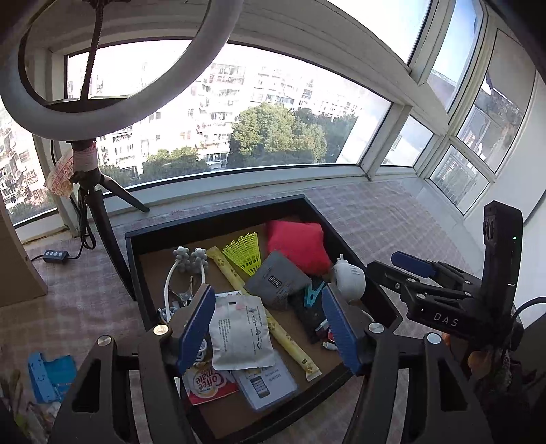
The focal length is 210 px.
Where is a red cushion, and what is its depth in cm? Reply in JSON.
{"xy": [298, 241], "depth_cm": 34.0}
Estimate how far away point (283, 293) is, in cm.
28.9
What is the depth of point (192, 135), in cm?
34.9
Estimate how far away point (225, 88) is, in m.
0.308
